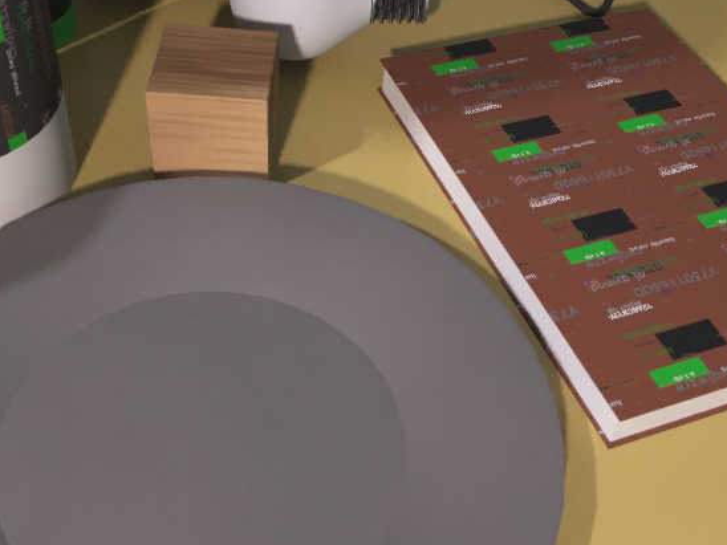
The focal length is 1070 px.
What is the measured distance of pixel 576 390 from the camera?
0.37 m

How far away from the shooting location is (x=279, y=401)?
0.36 meters

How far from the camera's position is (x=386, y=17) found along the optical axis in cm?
48.7

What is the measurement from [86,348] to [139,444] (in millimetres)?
45

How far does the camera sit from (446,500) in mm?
332

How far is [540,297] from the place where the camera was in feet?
1.25

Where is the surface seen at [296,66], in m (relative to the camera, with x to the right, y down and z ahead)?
(-0.031, -0.095, 0.492)

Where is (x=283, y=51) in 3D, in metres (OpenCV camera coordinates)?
(-0.035, -0.098, 0.472)

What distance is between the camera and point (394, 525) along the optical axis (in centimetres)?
32.9

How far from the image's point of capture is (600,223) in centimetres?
40.9

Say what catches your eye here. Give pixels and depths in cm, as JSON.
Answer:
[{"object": "book", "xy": [650, 223], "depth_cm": 41.1}, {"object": "plate", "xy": [193, 419], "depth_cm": 35.2}, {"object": "block", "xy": [214, 102], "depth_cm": 40.2}]

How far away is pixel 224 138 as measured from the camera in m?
0.41
